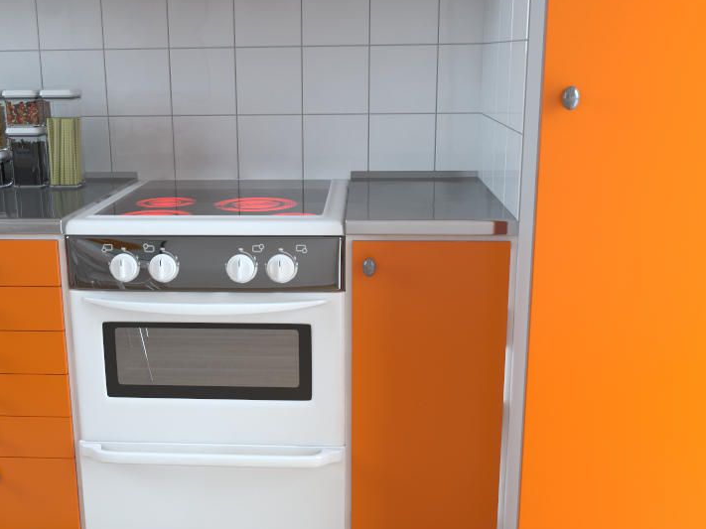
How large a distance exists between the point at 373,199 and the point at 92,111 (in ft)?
3.03

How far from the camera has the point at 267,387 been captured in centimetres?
197

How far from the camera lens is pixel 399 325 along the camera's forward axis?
193 centimetres

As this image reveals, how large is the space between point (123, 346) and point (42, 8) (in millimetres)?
1082

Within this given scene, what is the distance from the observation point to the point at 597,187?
159 centimetres

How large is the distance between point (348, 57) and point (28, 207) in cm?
97

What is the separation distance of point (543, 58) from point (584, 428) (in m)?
0.70

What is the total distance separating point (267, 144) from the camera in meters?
2.51

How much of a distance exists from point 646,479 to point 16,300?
4.49ft

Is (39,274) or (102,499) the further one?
(102,499)

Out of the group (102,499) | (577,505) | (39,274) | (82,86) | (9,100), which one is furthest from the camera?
(82,86)

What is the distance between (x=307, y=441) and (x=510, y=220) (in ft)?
2.19

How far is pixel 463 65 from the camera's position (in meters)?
2.45

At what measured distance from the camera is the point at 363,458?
2.00m

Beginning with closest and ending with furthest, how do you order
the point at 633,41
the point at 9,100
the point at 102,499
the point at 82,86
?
the point at 633,41
the point at 102,499
the point at 9,100
the point at 82,86

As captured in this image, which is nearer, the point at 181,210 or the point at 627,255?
the point at 627,255

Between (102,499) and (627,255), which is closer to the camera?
(627,255)

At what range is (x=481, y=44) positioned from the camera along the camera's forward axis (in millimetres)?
2442

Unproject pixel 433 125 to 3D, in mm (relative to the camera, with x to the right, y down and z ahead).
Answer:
(223, -389, 2491)

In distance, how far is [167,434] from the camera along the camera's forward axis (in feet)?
6.55

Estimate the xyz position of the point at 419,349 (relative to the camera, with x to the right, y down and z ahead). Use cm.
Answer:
(14, 19, 194)

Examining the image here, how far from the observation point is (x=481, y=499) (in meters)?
2.02

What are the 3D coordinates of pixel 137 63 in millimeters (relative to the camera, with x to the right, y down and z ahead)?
(-609, -570, 2460)
